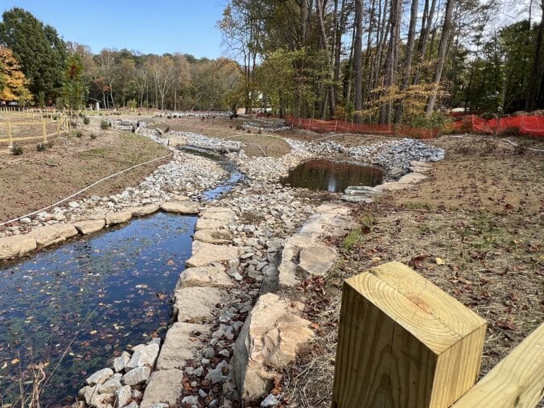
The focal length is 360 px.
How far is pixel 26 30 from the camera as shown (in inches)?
1496

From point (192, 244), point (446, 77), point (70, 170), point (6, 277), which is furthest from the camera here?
point (446, 77)

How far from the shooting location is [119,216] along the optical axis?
26.4 ft

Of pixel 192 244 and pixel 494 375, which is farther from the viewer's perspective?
pixel 192 244

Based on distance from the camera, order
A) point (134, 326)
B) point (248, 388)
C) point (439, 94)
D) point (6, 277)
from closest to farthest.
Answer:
point (248, 388) → point (134, 326) → point (6, 277) → point (439, 94)

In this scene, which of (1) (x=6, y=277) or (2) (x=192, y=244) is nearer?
(1) (x=6, y=277)

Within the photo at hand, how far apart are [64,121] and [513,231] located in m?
18.3

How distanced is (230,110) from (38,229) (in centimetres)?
4772

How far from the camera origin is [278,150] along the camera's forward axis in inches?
757

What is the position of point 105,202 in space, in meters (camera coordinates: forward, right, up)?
(8.97, -4.39, 0.04)

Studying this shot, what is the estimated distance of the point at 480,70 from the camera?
37.8 metres

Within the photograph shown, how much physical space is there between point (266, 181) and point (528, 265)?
30.8 ft

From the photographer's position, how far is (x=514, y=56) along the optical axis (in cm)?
3159

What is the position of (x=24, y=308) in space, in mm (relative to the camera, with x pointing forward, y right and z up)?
(4630, -3452, -1456)

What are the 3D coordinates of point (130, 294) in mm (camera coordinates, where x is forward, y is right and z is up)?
(5295, -2167, -1381)

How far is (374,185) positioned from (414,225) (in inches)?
294

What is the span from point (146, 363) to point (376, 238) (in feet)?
11.1

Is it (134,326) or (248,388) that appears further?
(134,326)

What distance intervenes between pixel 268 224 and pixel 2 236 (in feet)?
17.6

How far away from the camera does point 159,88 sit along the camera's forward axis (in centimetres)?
5017

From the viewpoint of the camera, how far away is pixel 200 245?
6556 mm

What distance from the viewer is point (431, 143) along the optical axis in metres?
18.0

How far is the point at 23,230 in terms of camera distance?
6720 millimetres
